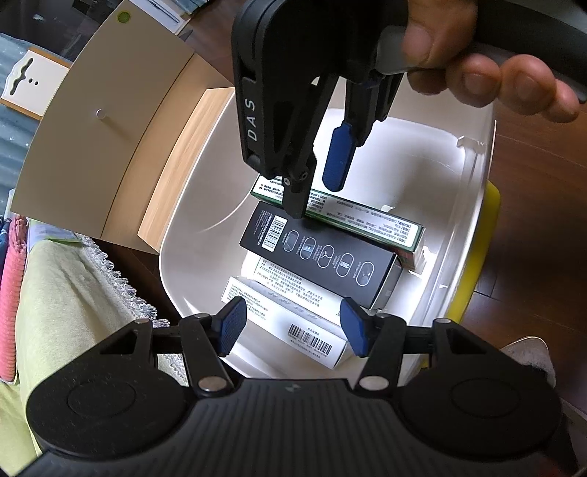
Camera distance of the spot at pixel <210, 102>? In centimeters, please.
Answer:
45.2 centimeters, roughly.
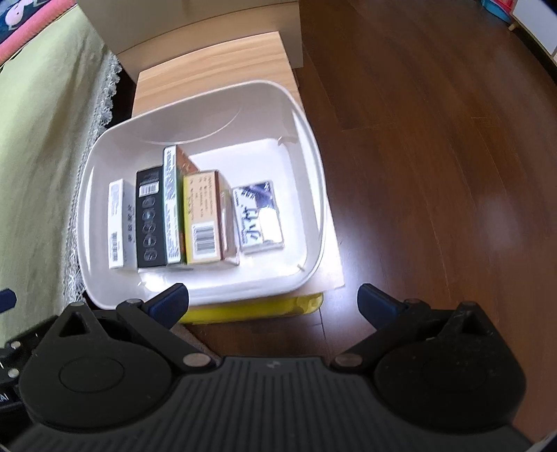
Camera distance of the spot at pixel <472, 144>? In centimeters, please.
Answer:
53.7 centimeters, roughly.
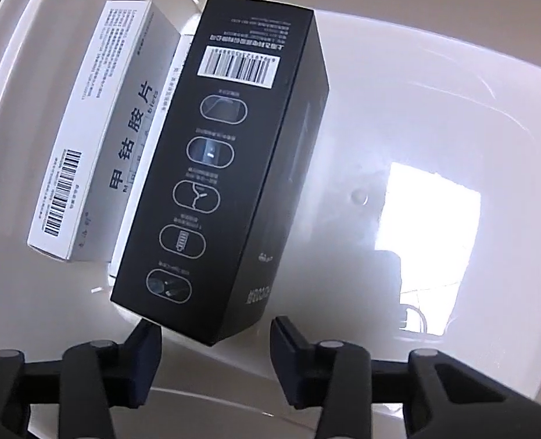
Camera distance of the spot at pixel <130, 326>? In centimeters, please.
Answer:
22.3 centimeters, roughly.
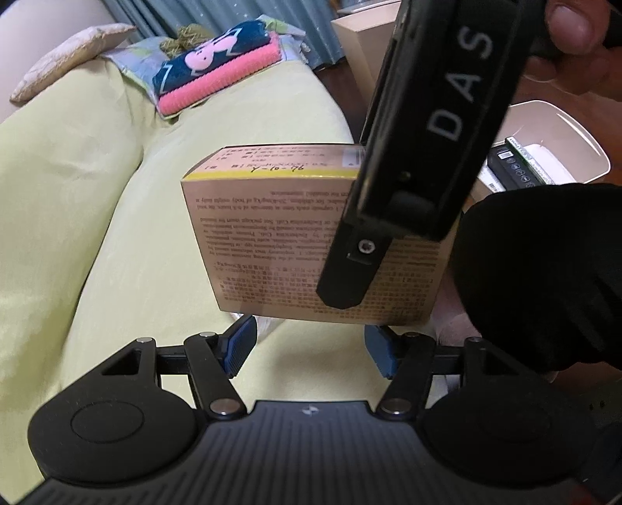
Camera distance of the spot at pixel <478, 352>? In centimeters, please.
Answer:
8.0 centimeters, roughly.
